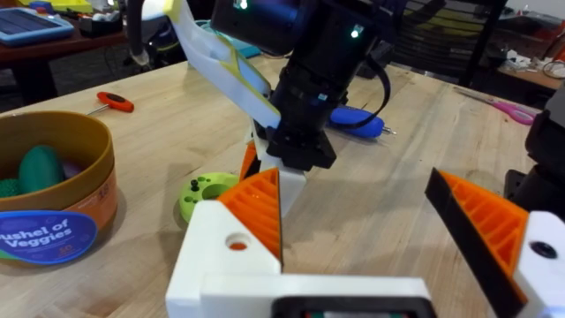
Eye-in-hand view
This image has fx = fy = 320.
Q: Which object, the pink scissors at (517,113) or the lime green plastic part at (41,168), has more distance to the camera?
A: The pink scissors
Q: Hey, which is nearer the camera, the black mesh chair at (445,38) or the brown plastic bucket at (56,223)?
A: The brown plastic bucket
